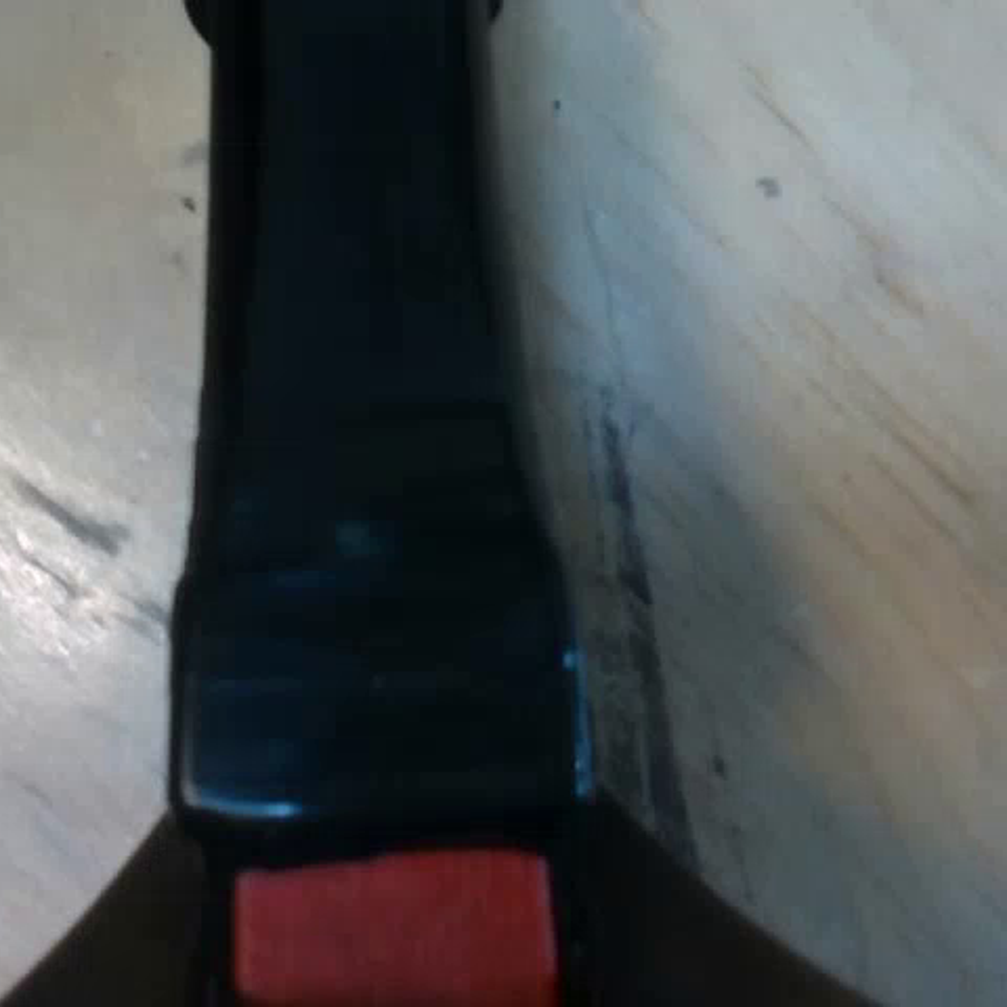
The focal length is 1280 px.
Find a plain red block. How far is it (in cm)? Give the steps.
Pixel: (450, 928)
Opposite edges: (236, 928), (552, 928)
Size in the image = 552 - 236 = 316 px
True size: about 1.9 cm
Distance from the camera = focal length * true size / size in the image = 1280 * 1.9 / 316 = 7.7 cm
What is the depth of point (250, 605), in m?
0.080
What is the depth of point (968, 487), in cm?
12.3
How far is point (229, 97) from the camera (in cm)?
9.8
